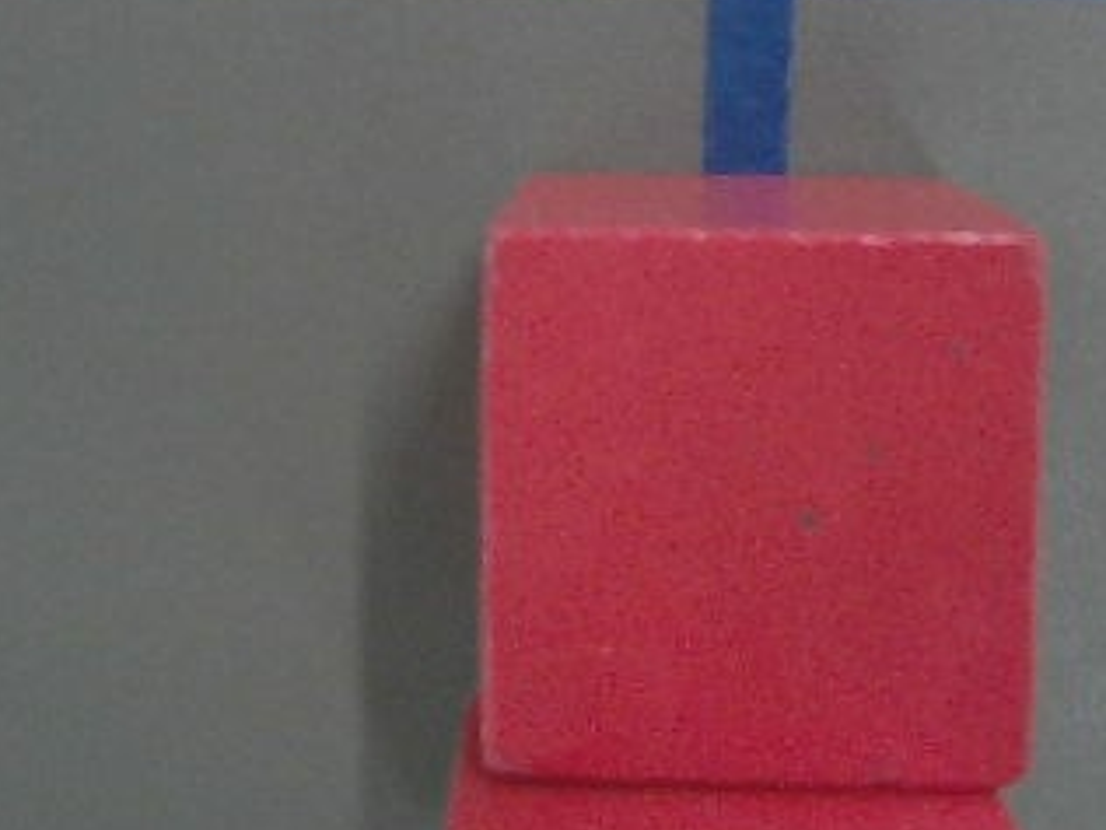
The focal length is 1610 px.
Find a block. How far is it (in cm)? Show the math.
Location: (764, 383)
Edge pixels: (486, 479), (1035, 485)
Span in the image = sqrt((1035 - 486)^2 + (485 - 479)^2) = 549 px
Real span: about 4.9 cm
Depth = focal length * real span / span in the image = 1610 * 4.9 / 549 = 14.4 cm
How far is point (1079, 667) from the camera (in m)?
0.195
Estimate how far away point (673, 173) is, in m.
0.190
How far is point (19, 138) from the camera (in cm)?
19.3
